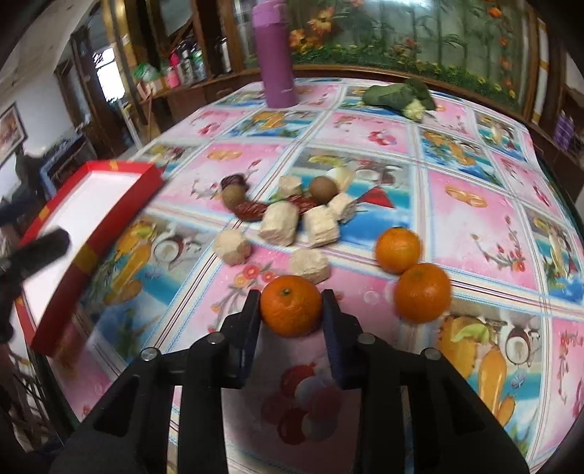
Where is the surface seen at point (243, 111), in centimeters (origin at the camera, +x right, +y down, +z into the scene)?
(-9.2, -25.9, 39.1)

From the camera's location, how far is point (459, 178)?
0.637 ft

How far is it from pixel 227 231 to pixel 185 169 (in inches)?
6.52

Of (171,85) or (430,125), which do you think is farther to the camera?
(171,85)

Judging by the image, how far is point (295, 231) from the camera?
6.64 inches

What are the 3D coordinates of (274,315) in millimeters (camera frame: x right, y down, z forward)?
(-7, 36, 102)

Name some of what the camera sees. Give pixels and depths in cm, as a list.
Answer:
- purple flask (276, 55): 29.3 cm
- bench (456, 190): 18.2 cm
- red box (120, 215): 19.0 cm

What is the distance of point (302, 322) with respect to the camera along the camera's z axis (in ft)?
0.335

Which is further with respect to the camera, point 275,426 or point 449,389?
point 275,426

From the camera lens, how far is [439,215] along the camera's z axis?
16.3cm

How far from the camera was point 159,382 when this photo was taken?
0.055 metres

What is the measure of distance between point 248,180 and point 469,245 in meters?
0.216

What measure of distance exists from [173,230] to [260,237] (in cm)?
9.2

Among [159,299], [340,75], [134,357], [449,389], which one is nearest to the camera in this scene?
[449,389]

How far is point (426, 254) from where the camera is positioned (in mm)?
142

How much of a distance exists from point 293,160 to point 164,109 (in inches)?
82.90

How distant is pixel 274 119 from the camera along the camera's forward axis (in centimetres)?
33.5

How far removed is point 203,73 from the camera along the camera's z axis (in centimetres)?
118.7
